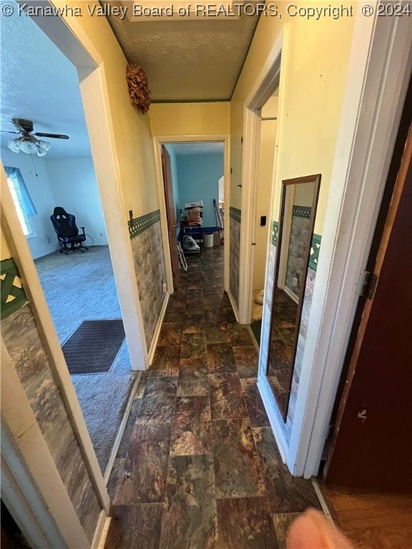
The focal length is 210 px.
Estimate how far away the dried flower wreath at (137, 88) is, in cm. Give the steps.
Edges: (133, 64), (143, 114)
Actual size ≈ 40.8 cm
Size in the image = sqrt((143 - 133)^2 + (114 - 64)^2) = 51 px
Depth = focal length * actual size / size in the image = 210 * 40.8 / 51 = 168.0 cm
